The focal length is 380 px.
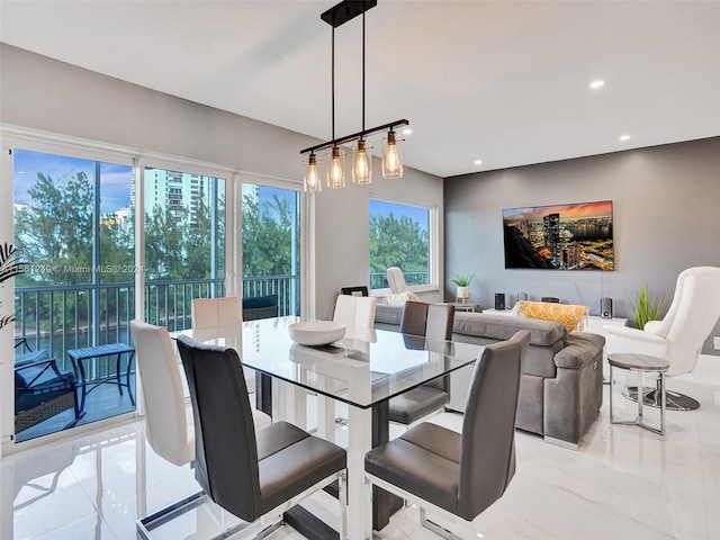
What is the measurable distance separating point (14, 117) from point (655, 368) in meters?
4.76

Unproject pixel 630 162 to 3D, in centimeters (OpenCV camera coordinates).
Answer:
(355, -141, 504)

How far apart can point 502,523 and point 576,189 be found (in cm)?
493

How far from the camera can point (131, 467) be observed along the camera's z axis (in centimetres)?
238

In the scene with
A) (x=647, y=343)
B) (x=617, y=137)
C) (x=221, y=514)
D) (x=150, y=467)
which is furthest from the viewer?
(x=617, y=137)

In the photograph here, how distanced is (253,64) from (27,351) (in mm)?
2593

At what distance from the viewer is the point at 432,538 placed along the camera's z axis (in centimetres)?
177

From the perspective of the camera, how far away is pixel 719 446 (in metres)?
2.64

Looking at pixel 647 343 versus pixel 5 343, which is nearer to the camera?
pixel 5 343

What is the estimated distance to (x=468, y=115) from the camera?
377 cm

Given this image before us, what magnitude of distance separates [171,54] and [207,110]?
953 millimetres

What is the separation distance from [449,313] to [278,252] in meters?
2.27

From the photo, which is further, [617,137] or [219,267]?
[617,137]

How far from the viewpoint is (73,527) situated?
185 cm

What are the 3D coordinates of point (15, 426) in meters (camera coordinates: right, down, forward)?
(-2.33, 1.06, 2.60)

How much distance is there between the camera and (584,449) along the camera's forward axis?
2.58 metres

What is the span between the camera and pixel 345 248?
15.9 ft

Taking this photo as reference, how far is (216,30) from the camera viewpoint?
7.61 feet

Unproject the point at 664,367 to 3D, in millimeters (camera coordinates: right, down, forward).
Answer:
(2230, 713, 2818)

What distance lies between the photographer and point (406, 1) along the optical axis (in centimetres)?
208

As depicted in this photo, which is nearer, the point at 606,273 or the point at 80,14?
the point at 80,14

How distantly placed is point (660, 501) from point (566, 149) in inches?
166

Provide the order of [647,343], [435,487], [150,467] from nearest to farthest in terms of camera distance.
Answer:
1. [435,487]
2. [150,467]
3. [647,343]
